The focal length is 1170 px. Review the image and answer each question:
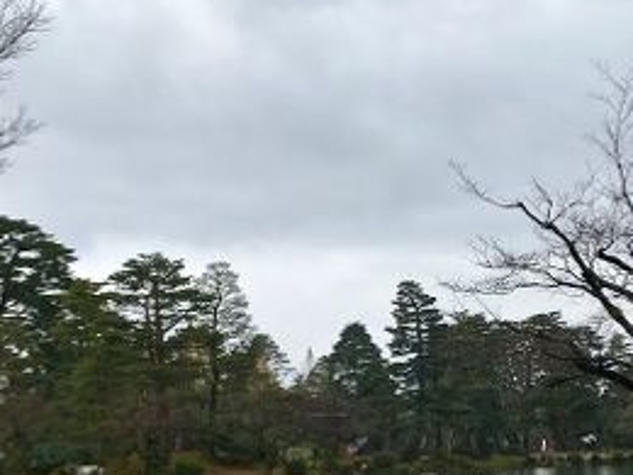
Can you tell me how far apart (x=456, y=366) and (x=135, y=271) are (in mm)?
20106

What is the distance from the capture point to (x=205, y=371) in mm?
47826

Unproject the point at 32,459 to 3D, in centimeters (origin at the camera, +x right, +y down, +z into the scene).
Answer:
(-1116, 874, 4608)

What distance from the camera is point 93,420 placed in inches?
1782

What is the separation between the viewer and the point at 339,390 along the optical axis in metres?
64.5

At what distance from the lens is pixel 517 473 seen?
5761 centimetres

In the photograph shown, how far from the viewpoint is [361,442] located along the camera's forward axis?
206 ft

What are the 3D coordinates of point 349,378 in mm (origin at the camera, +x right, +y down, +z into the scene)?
(1902, 8160, 67255)

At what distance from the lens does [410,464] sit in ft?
198

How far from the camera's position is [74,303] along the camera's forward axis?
1920 inches

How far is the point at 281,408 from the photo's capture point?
4830 cm

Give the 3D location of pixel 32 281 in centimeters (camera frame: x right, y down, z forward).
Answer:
(-1352, 213, 5632)

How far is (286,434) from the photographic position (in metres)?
48.5

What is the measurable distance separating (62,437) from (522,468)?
2526 cm

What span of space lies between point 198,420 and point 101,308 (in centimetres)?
608
